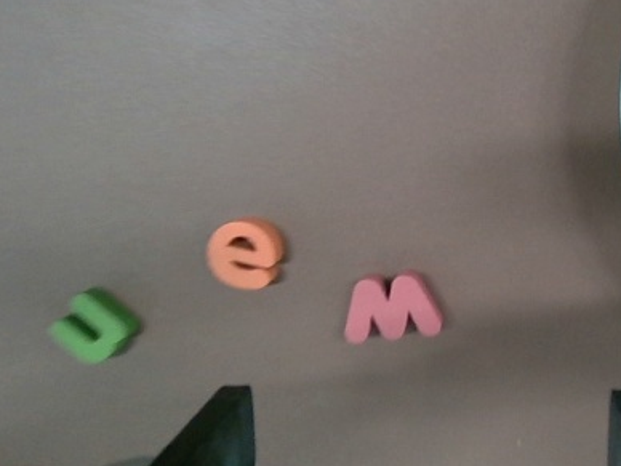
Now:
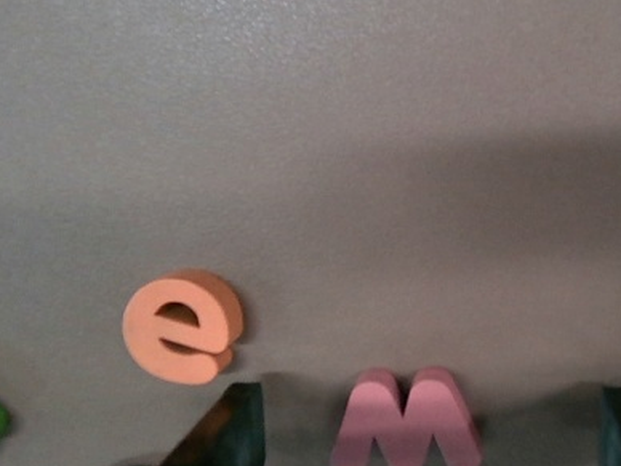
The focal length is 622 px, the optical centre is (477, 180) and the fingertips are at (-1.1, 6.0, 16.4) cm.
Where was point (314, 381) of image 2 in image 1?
[331, 284]
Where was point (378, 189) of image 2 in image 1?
[362, 158]
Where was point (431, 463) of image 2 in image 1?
[409, 330]
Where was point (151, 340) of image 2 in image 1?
[225, 262]
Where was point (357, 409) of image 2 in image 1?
[359, 300]
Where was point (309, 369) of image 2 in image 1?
[327, 275]
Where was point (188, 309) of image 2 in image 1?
[247, 241]
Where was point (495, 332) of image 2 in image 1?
[445, 245]
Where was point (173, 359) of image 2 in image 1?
[240, 274]
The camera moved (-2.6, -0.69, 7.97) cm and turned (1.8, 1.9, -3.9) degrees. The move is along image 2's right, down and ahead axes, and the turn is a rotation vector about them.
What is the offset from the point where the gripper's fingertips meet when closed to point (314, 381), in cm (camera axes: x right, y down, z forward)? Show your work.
Same point in image 1: (331, 284)
Lens distortion: small
Without the rotation = (331, 284) rotated by (-1.8, -1.9, 3.9) degrees = (301, 294)
Shift in y = 294 - 381 = -87 px
Pixels from centre = 294 - 180 = 114 px
Depth = (focal length * move down - pixels from centre * move ahead) / shift = (622 * (-0.69) - 114 * 7.97) / (-87) = (-429.18 - 908.58) / (-87) = -1337.76 / (-87) = 15.4 cm
Right of the camera = (x - centre x) * depth / focal length = (314 - 477) * 15.4 / 622 = -4.0 cm
Down from the camera = (y - centre y) * depth / focal length = (381 - 180) * 15.4 / 622 = 5.0 cm
From the fingertips = (right, down, depth) - fingertips = (-4.0, 5.0, 15.4) - (-1.1, 6.0, 16.4) = (-2.9, -1.0, -1.0) cm
Between the fingers? maybe
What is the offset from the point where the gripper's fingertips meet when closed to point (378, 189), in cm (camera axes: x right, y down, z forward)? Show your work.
Same point in image 1: (362, 158)
Lens distortion: small
Without the rotation = (362, 158) rotated by (-1.8, -1.9, 3.9) degrees = (342, 169)
Shift in x = 342 - 378 = -36 px
Pixels from centre = 342 - 477 = -135 px
Depth = (focal length * move right - pixels from centre * move ahead) / shift = (622 * (-2.6) - (-135) * 7.97) / (-36) = (-1617.2 - (-1075.95)) / (-36) = -541.25 / (-36) = 15.0 cm
Right of the camera = (x - centre x) * depth / focal length = (378 - 477) * 15.0 / 622 = -2.4 cm
Down from the camera = (y - centre y) * depth / focal length = (189 - 180) * 15.0 / 622 = 0.2 cm
From the fingertips = (right, down, depth) - fingertips = (-2.4, 0.2, 15.0) - (-1.1, 6.0, 16.4) = (-1.3, -5.8, -1.4) cm
Between the fingers? no
